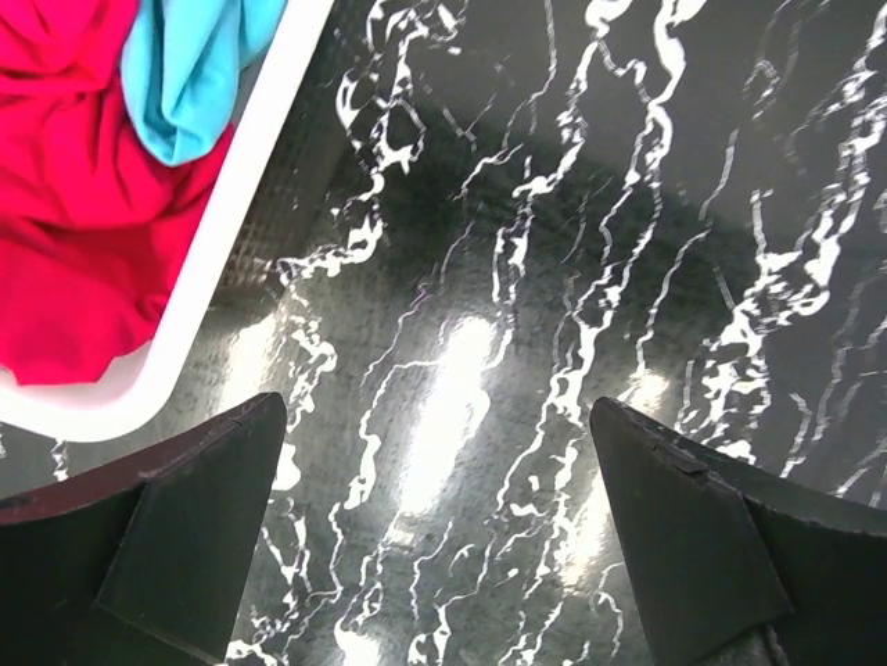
is the red cloth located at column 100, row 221 left of the jaws
yes
Tell me whether the jaws would still fall short of the red cloth once pushed 200 millimeters along their axis.
no
